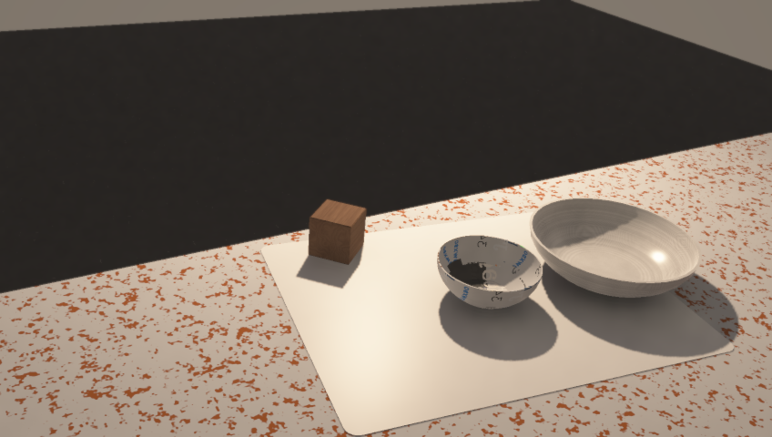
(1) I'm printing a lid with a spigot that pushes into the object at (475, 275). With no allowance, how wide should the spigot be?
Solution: 104 millimeters
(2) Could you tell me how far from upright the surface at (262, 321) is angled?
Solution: 90 degrees
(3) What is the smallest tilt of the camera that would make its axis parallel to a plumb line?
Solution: 61 degrees
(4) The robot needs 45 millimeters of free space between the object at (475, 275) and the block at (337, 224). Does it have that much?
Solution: Yes
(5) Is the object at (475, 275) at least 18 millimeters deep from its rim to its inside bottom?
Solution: Yes
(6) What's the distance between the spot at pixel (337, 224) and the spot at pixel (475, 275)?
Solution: 157 millimeters
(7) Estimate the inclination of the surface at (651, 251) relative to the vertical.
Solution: 54 degrees
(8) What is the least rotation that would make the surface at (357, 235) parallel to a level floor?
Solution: 90 degrees
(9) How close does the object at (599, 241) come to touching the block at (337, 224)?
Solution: 179 millimeters
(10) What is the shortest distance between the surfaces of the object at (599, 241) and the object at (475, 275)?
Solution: 13 millimeters
